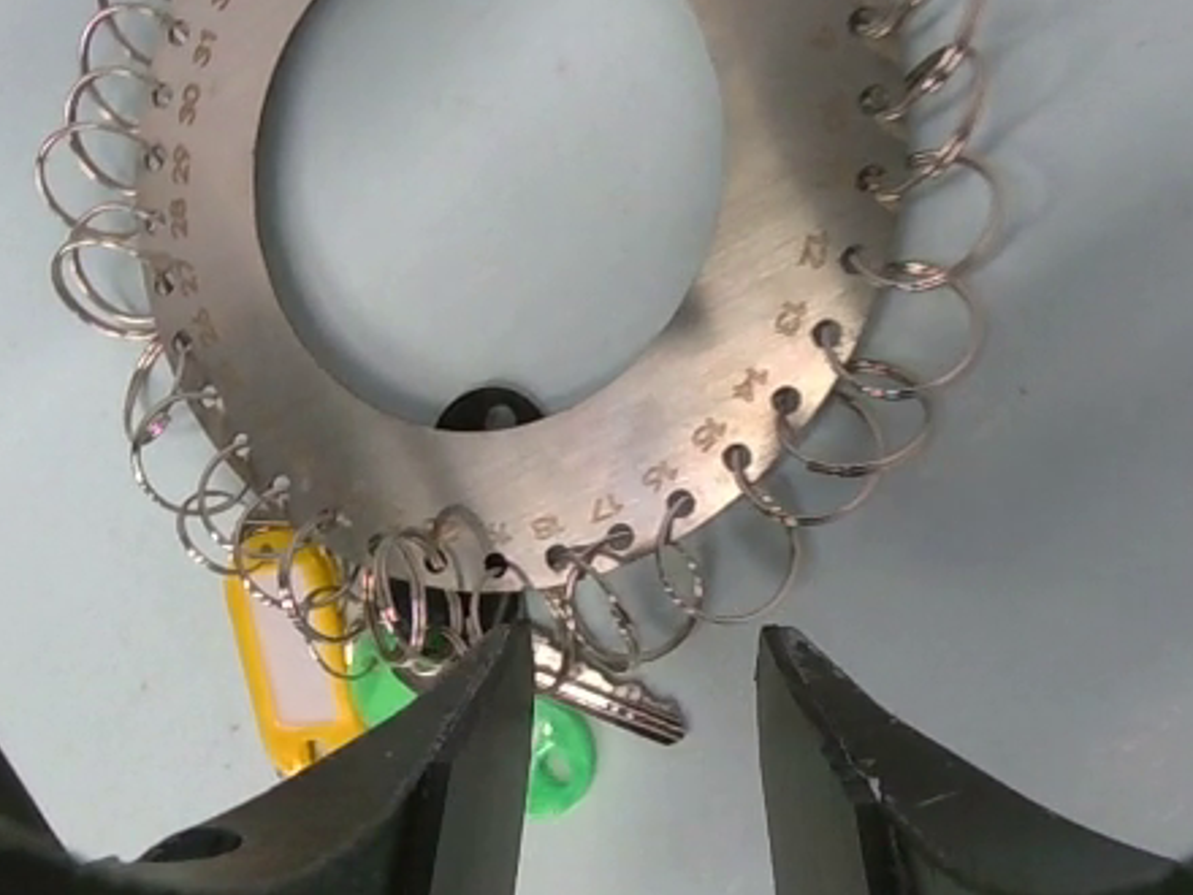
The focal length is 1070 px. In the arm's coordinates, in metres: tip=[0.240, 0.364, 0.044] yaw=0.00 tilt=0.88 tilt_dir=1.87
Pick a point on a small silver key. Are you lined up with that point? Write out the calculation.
Small silver key: pixel (624, 703)
Going straight down, the gripper lands at: (711, 616)
Gap right in the picture ≈ -0.016 m
Gap up in the picture ≈ -0.016 m
Picture right, in the arm's axes = (cos(yaw), sin(yaw)) = (cos(0.00), sin(0.00)) = (1.000, 0.000)
Picture up, in the arm's axes = (-sin(yaw), cos(yaw)) = (0.000, 1.000)
Move = gap right × picture right + gap up × picture up = -0.016 × (1.000, 0.000) + (-0.016) × (0.000, 1.000) = (-0.016, -0.016) m
Target = tip + move = (0.240, 0.364) + (-0.016, -0.016) = (0.224, 0.348) m
Length of the move = √((-0.016)² + (-0.016)²) = 0.023 m
Lined up (within 0.02 m)? 0.023 ≥ 0.02, so no
